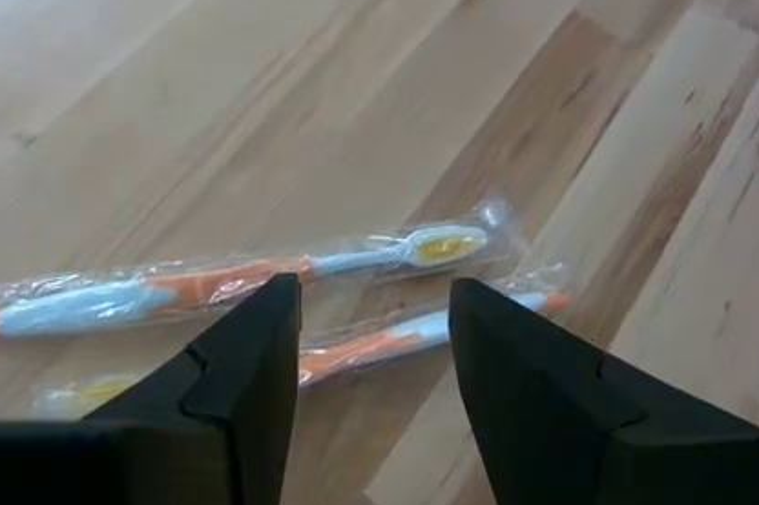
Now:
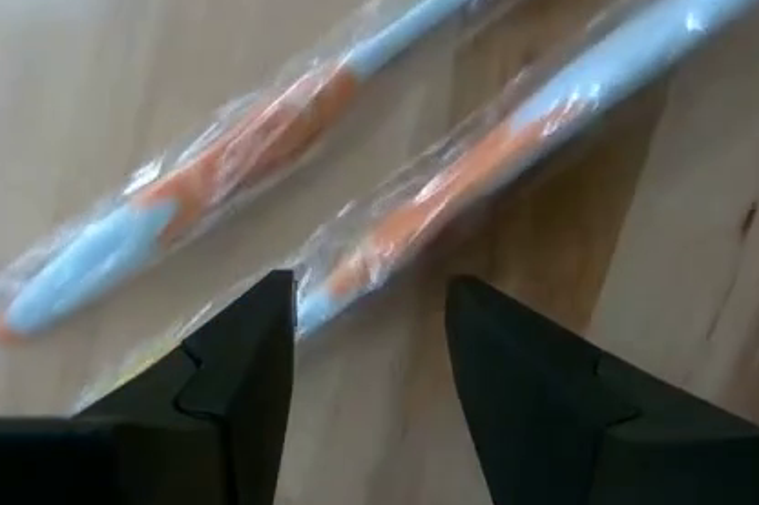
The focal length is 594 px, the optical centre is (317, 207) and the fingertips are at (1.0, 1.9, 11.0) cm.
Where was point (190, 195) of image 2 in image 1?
[191, 293]
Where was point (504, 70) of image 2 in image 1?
[387, 307]
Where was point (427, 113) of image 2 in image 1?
[344, 309]
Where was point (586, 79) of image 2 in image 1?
[429, 327]
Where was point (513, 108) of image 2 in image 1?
[390, 325]
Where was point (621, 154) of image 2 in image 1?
[427, 373]
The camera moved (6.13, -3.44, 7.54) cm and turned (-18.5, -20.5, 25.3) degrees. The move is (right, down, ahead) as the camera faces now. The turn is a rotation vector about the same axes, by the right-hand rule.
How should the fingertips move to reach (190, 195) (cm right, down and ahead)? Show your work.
Match in image 1: (191, 293)
Lens distortion: small
Without the rotation = (191, 293) rotated by (18.5, 20.5, -25.3) degrees = (407, 102)
Disparity in x = 407 - 190 = 217 px
Pixels from centre = 407 - 317 = 90 px
Depth = (focal length × move right - pixels from centre × move ahead) / disparity = (594 × 6.13 - 90 × 7.54) / 217 = (3641.22 - 678.6) / 217 = 2962.62 / 217 = 13.7 cm
Right of the camera = (x - centre x) × depth / focal length = (190 - 317) × 13.7 / 594 = -2.9 cm
Down from the camera = (y - centre y) × depth / focal length = (195 - 207) × 13.7 / 594 = -0.3 cm
Offset = (right, down, depth) - fingertips = (-2.9, -0.3, 13.7) - (1.0, 1.9, 11.0) = (-3.9, -2.2, 2.7) cm
Between the fingers? no
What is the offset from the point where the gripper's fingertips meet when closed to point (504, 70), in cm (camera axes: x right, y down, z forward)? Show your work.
Match in image 1: (387, 307)
Lens distortion: small
Without the rotation = (387, 307) rotated by (18.5, 20.5, -25.3) degrees = (616, 21)
Disparity in x = 616 - 504 = 112 px
Pixels from centre = 616 - 317 = 299 px
Depth = (focal length × move right - pixels from centre × move ahead) / disparity = (594 × 6.13 - 299 × 7.54) / 112 = (3641.22 - 2254.46) / 112 = 1386.76 / 112 = 12.4 cm
Right of the camera = (x - centre x) × depth / focal length = (504 - 317) × 12.4 / 594 = 3.9 cm
Down from the camera = (y - centre y) × depth / focal length = (70 - 207) × 12.4 / 594 = -2.9 cm
Offset = (right, down, depth) - fingertips = (3.9, -2.9, 12.4) - (1.0, 1.9, 11.0) = (2.9, -4.8, 1.4) cm
Between the fingers? no
